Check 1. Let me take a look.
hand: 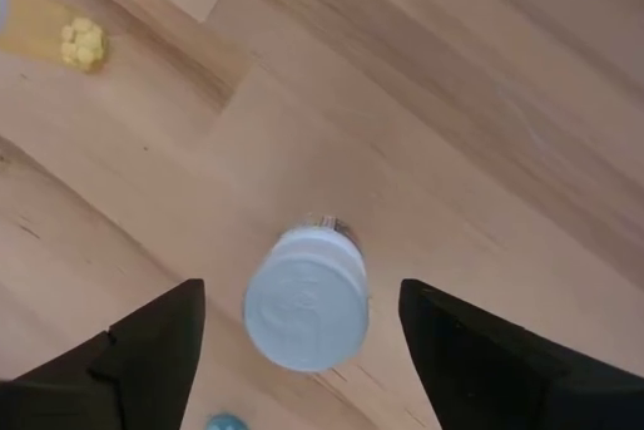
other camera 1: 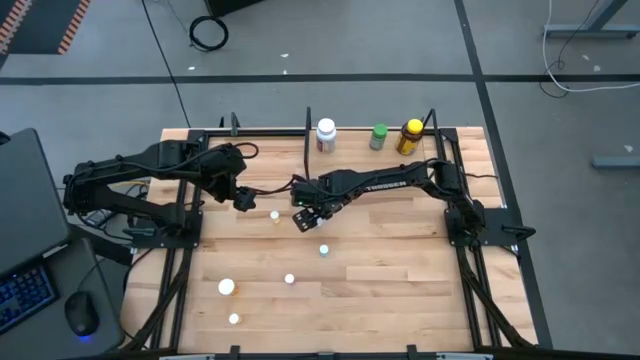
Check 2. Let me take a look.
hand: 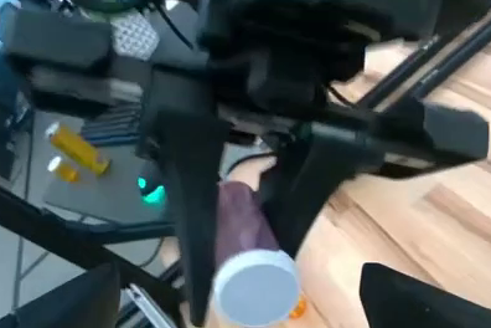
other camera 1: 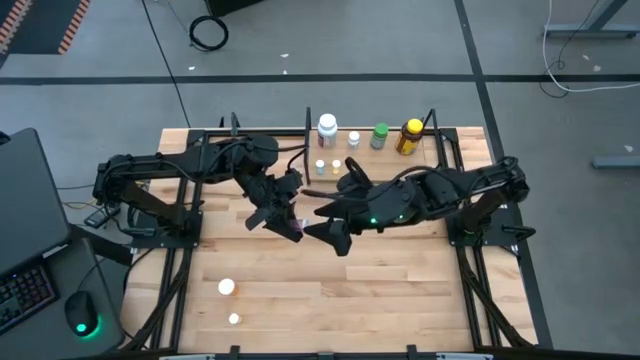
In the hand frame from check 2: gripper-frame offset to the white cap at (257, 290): right 0.2 in / down 0.5 in / forward 0.5 in
